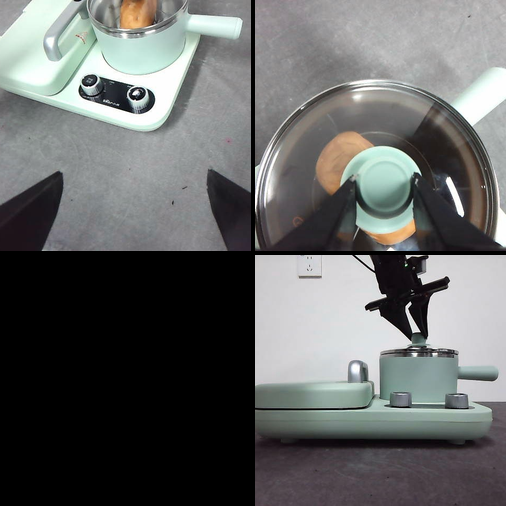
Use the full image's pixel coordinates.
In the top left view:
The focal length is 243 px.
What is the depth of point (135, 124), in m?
0.372
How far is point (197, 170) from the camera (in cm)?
37.6
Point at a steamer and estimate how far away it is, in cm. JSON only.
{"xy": [141, 48], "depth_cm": 36.4}
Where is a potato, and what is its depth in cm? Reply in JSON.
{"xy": [133, 13], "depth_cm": 38.0}
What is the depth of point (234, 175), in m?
0.364
